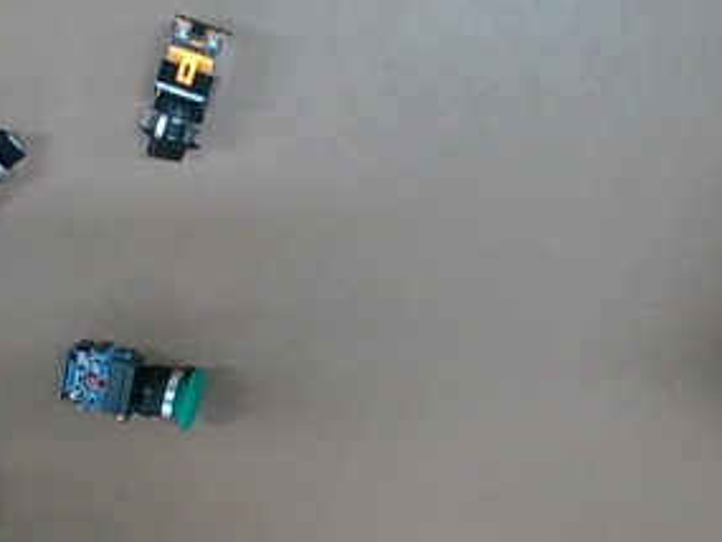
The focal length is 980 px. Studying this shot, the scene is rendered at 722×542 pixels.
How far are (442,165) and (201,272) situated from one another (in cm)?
15.3

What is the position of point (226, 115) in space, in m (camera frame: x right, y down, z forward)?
(-0.077, -0.088, 0.562)

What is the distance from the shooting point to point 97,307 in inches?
22.85

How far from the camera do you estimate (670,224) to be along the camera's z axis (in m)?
0.581

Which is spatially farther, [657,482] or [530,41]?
[657,482]

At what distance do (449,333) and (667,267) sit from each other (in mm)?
133

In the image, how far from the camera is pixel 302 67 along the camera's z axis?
1.834ft

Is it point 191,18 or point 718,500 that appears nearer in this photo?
point 191,18

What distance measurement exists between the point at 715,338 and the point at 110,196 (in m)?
0.369

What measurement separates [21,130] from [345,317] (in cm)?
21.6

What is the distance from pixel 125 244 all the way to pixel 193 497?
0.164m

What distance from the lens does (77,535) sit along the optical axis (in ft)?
1.993

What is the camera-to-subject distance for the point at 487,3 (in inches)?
21.87

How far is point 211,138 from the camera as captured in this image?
1.851 feet

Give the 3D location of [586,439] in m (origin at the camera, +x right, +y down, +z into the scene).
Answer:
(0.138, 0.105, 0.604)

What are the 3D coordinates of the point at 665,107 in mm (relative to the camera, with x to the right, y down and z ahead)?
(171, -91, 568)

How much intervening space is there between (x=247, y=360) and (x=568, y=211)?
0.686 feet

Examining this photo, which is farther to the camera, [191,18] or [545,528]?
[545,528]

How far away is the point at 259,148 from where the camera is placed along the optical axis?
1.857 ft

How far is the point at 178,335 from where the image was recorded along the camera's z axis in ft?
1.920

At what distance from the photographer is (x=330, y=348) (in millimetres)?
589
